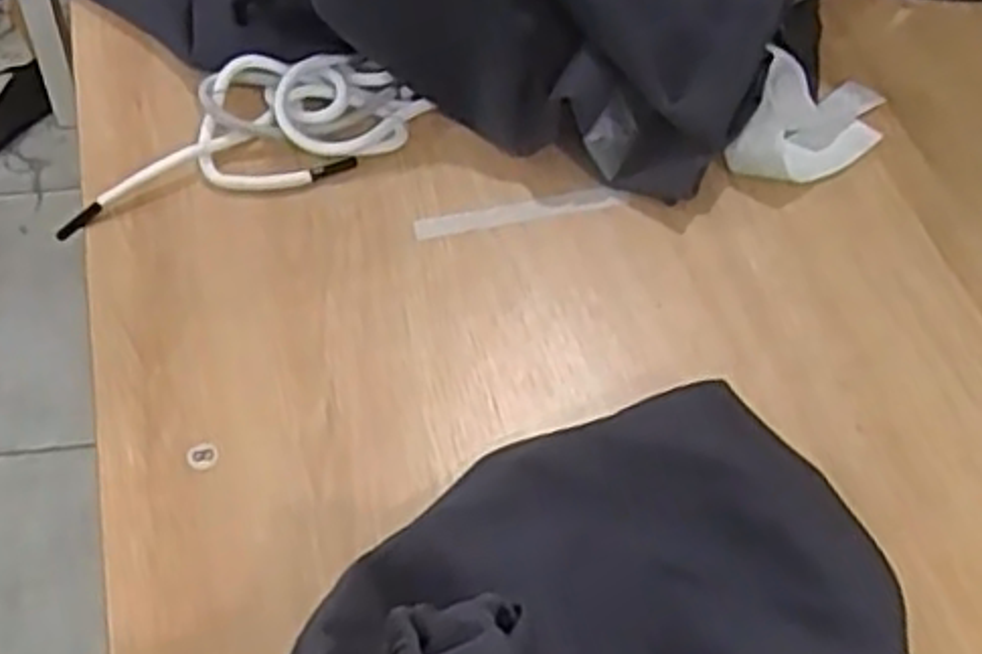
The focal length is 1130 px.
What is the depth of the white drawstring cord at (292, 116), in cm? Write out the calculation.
Edges: (66, 223), (405, 146)
Real size: about 16.2 cm
Apparent size = sqrt((405 - 66)^2 + (223 - 146)^2) = 348 px
Distance = focal length * real size / apparent size = 1130 * 16.2 / 348 = 52.6 cm
